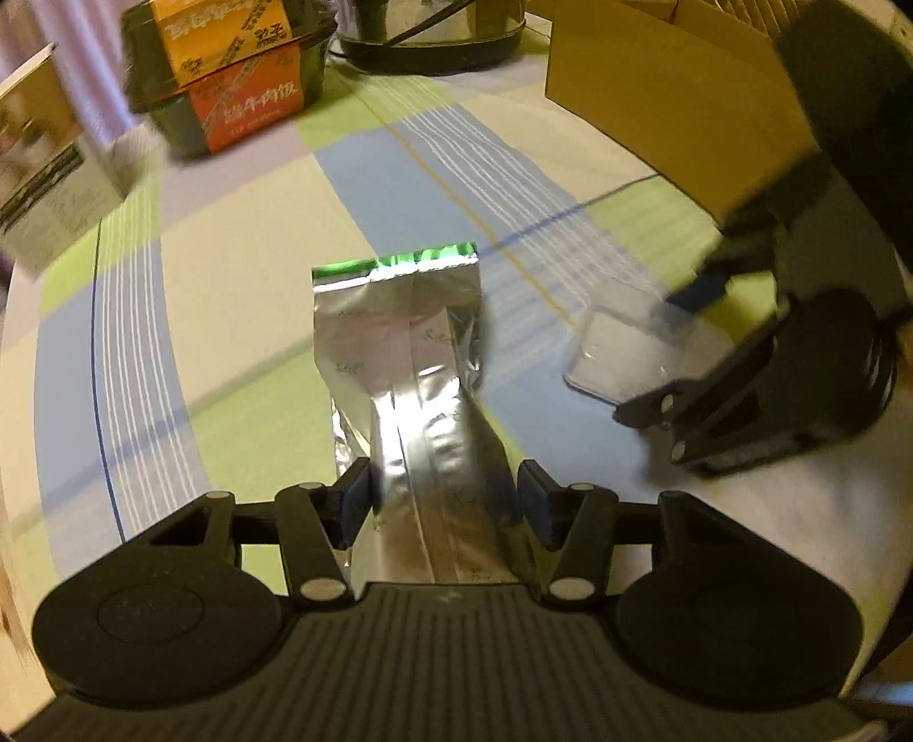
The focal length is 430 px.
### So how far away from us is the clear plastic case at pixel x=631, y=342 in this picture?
22.6 cm, roughly.

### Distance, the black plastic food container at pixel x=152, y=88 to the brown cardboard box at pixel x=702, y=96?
My estimate is 42.4 cm.

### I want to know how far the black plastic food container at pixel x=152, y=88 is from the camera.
It's 22.6 cm away.

